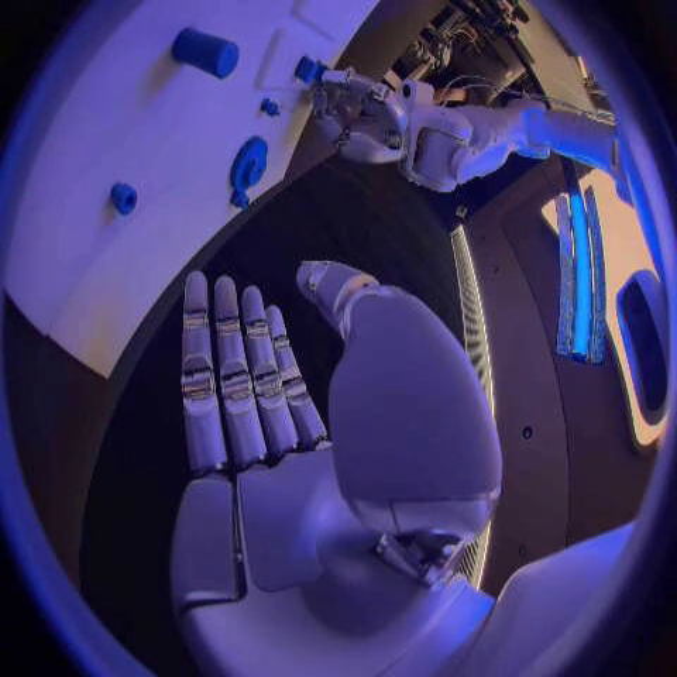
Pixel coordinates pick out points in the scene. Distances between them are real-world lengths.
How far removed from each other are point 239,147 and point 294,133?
0.141 meters

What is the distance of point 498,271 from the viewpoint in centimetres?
143.8

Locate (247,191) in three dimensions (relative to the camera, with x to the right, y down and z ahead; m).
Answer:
(-0.132, -0.180, 0.239)

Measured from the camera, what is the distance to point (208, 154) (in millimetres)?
120

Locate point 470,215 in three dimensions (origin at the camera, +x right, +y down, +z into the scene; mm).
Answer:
(1800, -1304, 1925)

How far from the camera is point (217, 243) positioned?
0.251 meters

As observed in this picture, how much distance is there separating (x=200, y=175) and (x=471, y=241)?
2.619 metres

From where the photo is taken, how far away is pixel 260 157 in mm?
183

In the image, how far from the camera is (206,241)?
0.213 m

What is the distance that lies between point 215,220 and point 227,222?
0.044m

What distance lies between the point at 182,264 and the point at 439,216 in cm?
268.0

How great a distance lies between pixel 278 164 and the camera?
10.86 inches

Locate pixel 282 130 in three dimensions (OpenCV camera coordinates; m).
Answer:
(-0.075, -0.243, 0.208)

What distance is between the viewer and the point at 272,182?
307 mm

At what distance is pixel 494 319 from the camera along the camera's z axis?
1.359 metres

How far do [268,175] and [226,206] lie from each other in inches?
4.19

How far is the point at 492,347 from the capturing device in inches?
51.14
